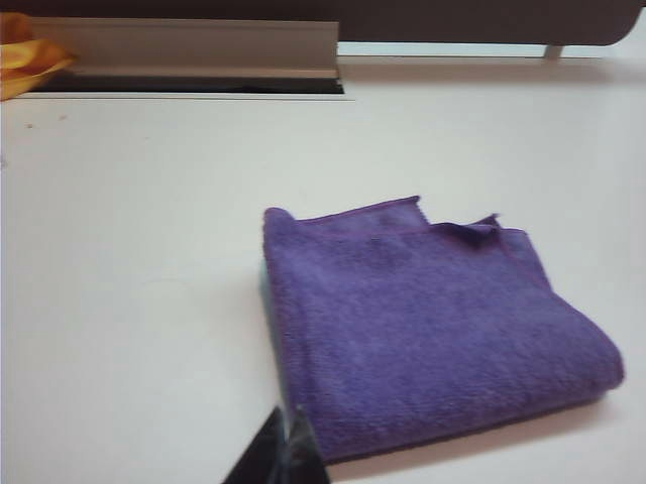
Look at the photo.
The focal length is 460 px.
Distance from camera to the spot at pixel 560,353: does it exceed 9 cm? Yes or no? Yes
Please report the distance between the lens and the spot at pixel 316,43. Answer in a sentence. The distance from the camera to the spot at pixel 316,43 comes out to 57.5 cm.
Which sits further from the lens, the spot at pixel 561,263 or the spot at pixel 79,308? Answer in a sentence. Of the spot at pixel 79,308 and the spot at pixel 561,263, the more distant from the viewpoint is the spot at pixel 561,263.
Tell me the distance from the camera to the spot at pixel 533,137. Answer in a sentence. In this image, the depth of the spot at pixel 533,137 is roughly 45.1 cm.
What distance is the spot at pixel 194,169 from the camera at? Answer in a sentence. The picture puts the spot at pixel 194,169 at a depth of 38.6 cm.
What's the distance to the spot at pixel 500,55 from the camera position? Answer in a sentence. The spot at pixel 500,55 appears at a camera distance of 65.1 cm.
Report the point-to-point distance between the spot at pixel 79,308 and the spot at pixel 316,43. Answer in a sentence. A string stretched from the spot at pixel 79,308 to the spot at pixel 316,43 would measure 44.3 cm.
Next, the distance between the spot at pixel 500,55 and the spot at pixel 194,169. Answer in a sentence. Going straight from the spot at pixel 500,55 to the spot at pixel 194,169 covers 48.7 cm.
